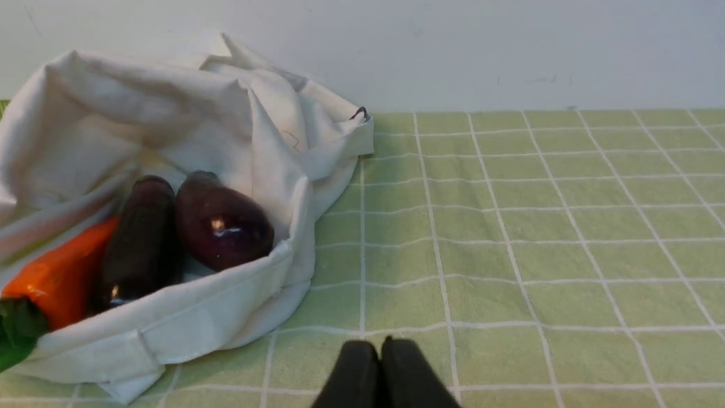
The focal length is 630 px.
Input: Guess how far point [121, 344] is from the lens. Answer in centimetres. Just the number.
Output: 29.4
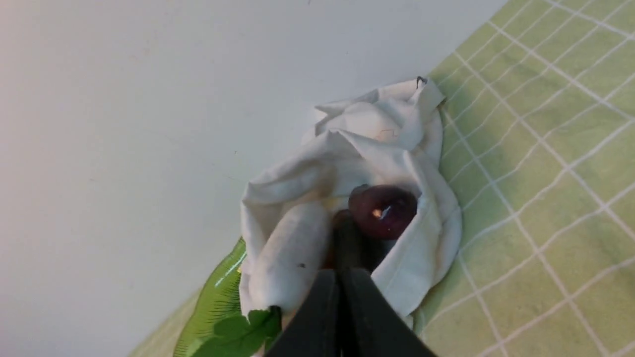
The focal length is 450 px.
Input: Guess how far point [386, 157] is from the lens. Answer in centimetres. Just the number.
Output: 40.0
